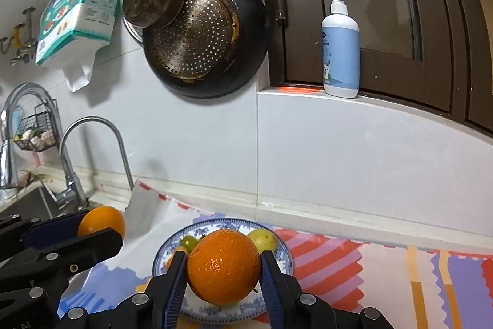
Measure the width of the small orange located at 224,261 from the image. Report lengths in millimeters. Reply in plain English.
From the image, the width of the small orange located at 224,261 is estimated at 37 mm.
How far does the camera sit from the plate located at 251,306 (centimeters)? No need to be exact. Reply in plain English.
The camera is separated from the plate located at 251,306 by 27 cm.
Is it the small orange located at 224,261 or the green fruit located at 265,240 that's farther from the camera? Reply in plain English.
Between the small orange located at 224,261 and the green fruit located at 265,240, the object deeper in the scene is the green fruit.
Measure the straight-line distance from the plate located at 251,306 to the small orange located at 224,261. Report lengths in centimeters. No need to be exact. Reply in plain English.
The real-world distance between the plate located at 251,306 and the small orange located at 224,261 is approximately 21 cm.
